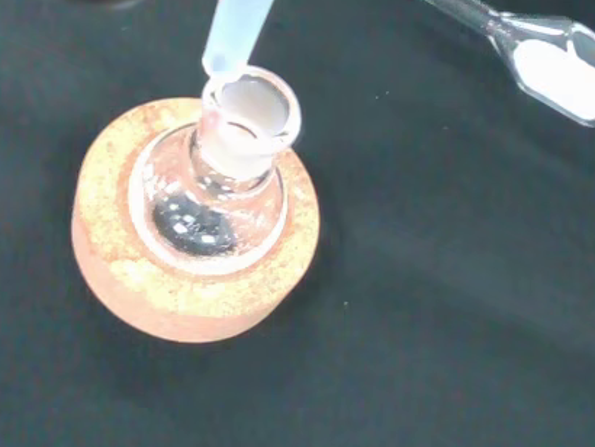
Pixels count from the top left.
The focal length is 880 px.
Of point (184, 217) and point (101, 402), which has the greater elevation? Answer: point (184, 217)
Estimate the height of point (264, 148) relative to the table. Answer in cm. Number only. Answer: 8.2
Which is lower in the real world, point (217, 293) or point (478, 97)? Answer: point (478, 97)
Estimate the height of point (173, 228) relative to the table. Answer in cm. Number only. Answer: 3.4
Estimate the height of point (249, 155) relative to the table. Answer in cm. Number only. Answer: 8.0
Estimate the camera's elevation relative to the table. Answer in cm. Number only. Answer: 29.6
